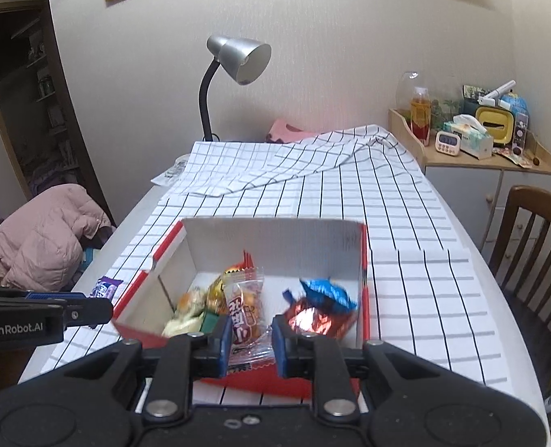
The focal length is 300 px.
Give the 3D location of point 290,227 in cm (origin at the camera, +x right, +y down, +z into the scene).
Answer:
(2.1, 0.5, 43.0)

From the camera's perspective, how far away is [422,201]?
63.6cm

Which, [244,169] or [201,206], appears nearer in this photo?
[201,206]

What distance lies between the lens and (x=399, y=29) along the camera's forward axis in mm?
839

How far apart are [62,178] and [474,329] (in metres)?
3.71

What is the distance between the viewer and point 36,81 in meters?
2.29

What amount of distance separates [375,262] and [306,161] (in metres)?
0.45

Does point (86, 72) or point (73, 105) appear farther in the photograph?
point (73, 105)

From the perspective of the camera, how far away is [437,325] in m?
0.36

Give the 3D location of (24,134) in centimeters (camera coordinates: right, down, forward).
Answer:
(-274.3, -108.6, 239.6)

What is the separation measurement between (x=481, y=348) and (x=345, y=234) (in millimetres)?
259

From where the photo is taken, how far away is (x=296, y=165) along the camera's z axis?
2.795 ft

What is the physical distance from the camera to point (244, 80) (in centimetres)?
76.9

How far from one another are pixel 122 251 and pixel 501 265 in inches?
43.98

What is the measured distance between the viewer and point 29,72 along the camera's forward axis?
216.5 centimetres

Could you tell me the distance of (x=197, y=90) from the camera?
101.4 centimetres

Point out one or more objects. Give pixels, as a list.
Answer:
- clear-wrapped snack (244,315)

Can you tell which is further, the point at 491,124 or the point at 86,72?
the point at 86,72
